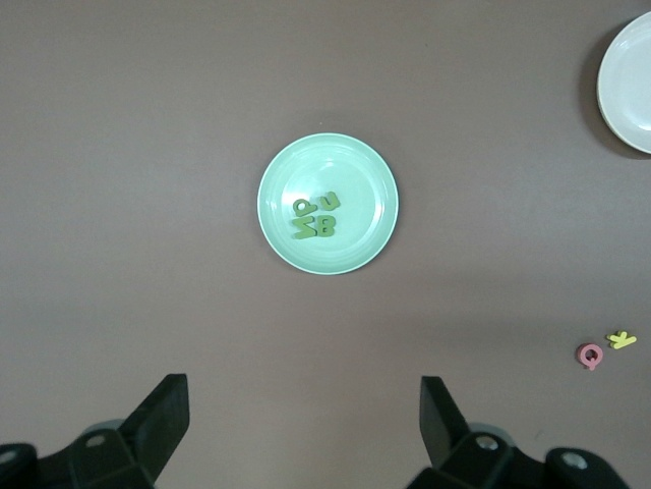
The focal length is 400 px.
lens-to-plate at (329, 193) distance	57.6 cm.
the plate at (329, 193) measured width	20.0 cm.
